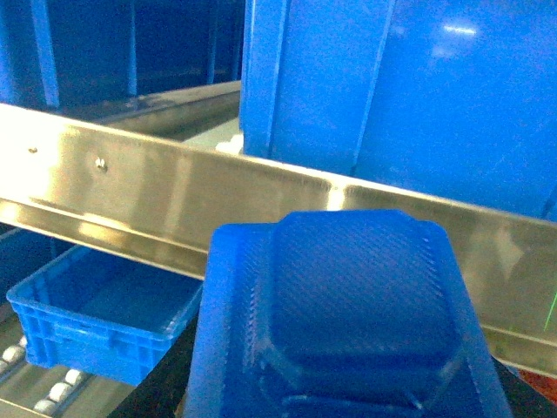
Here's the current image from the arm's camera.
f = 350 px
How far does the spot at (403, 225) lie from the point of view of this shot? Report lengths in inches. 2.8 in
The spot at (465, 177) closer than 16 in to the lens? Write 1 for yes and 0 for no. 1
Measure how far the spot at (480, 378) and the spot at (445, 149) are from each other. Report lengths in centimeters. 20.1 cm
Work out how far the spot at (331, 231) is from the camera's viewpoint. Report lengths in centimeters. 6.8 cm
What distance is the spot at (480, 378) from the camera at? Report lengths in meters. 0.061 m
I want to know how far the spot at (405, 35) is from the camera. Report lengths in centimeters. 21.3 cm
